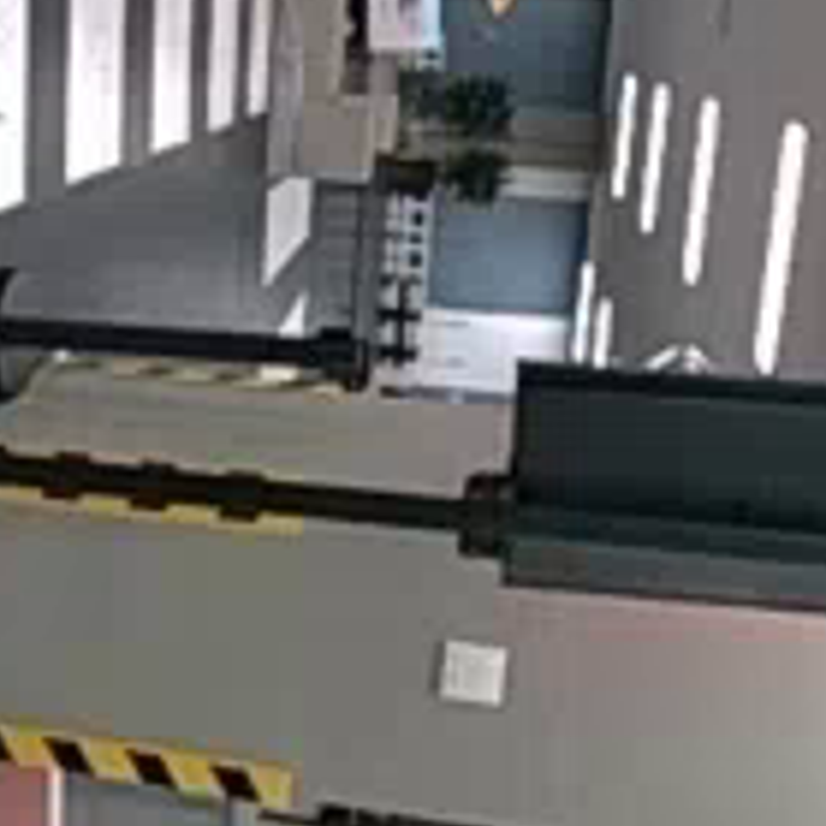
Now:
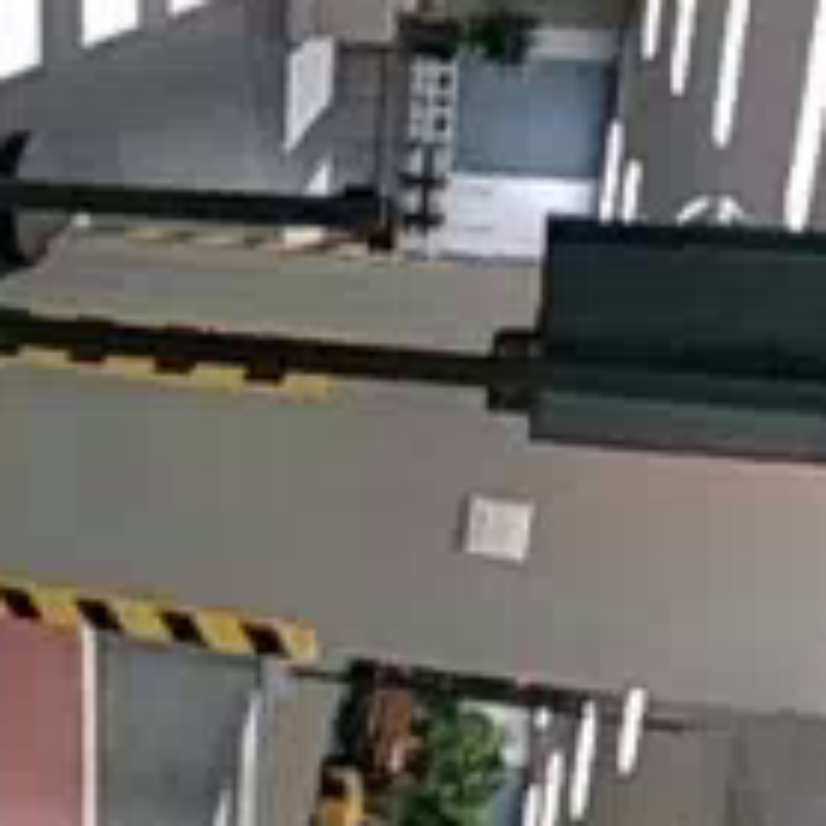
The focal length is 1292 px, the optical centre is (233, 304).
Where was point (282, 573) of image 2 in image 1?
[258, 711]
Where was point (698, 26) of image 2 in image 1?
[666, 170]
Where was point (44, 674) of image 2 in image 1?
[11, 818]
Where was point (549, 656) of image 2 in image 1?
[526, 804]
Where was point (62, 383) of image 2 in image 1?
[37, 518]
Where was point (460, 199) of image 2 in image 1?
[434, 332]
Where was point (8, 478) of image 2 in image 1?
out of view
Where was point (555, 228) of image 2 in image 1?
[526, 374]
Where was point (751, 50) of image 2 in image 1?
[718, 194]
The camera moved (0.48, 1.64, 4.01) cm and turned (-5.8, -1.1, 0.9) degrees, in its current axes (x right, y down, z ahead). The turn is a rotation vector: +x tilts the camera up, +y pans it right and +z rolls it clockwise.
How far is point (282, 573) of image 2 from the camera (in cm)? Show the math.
Match in image 1: (258, 711)
Lens distortion: small
Without the rotation = (258, 711) rotated by (5.8, 1.1, -0.9) degrees = (287, 571)
Disparity in x = 287 − 282 = 5 px, too small to triangulate
Depth ≈ 275.9 cm
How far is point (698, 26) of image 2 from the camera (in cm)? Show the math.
Match in image 1: (666, 170)
Lens distortion: small
Without the rotation = (666, 170) rotated by (5.8, 1.1, -0.9) degrees = (698, 27)
Disparity in y = 27 − 26 = 1 px, too small to triangulate
Depth ≈ 938.4 cm
